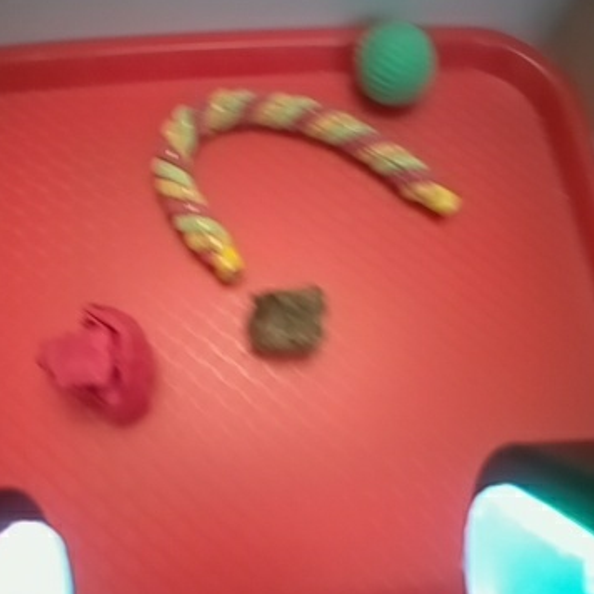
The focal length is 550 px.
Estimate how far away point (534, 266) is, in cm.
28.1
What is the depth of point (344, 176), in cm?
28.5
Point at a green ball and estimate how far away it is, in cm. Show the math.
Position in the image: (396, 55)
Edges: (396, 22), (396, 105)
Size in pixels = 105 - 22 = 83 px
Real size ~ 4.1 cm
Depth = focal length * real size / size in pixels = 550 * 4.1 / 83 = 27.2 cm
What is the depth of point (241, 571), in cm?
22.8
